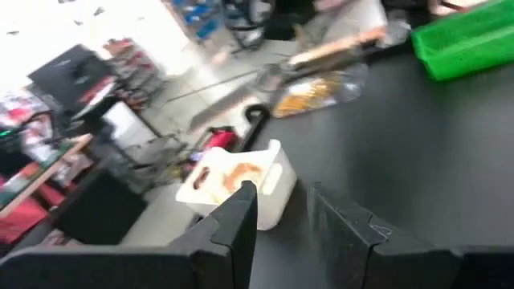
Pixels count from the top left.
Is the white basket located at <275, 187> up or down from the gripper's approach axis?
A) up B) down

B) down

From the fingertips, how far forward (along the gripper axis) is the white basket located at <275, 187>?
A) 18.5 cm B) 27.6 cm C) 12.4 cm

B) 27.6 cm

